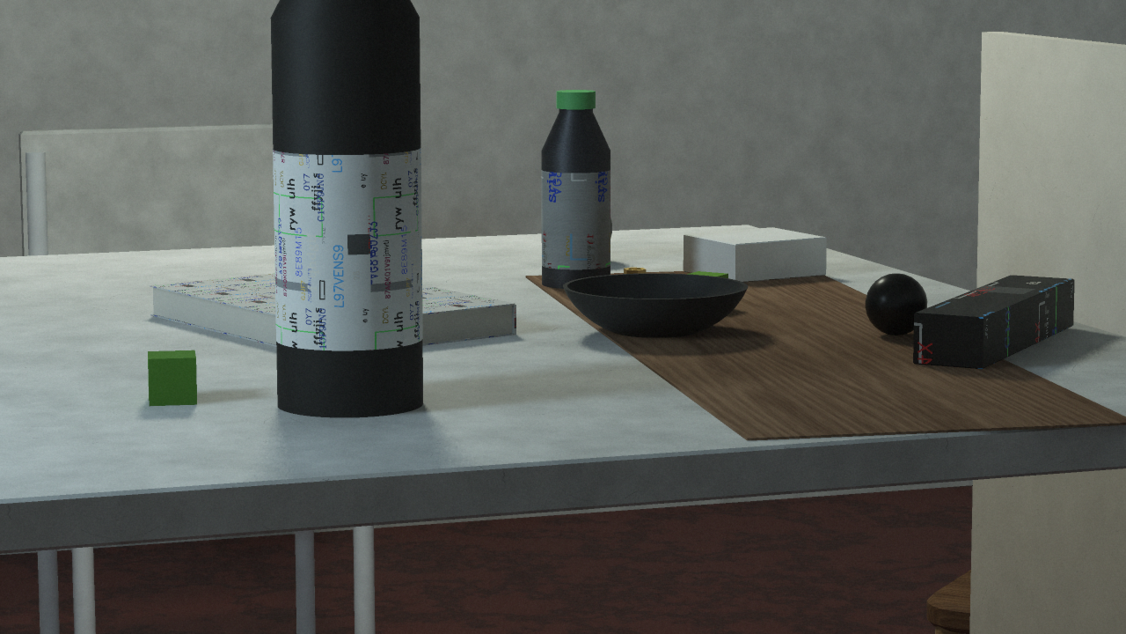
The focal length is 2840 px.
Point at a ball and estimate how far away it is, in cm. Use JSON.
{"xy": [895, 303], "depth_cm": 193.7}
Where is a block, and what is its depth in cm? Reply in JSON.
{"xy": [172, 378], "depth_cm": 170.8}
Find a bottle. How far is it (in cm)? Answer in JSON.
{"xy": [575, 194], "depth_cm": 217.5}
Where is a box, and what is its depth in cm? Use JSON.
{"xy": [756, 254], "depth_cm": 222.2}
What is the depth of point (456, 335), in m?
1.948
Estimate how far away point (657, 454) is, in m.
1.564
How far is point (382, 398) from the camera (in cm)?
167.4
